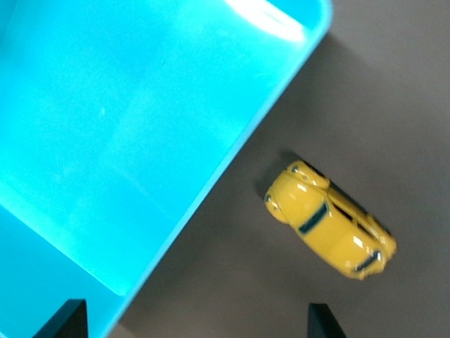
1. how far away is the yellow beetle car from the gripper's fingertips in x, y and z? use cm and camera axes x right, y down, z forward, measuring from the fingertips.
(9.1, -3.1, 10.6)
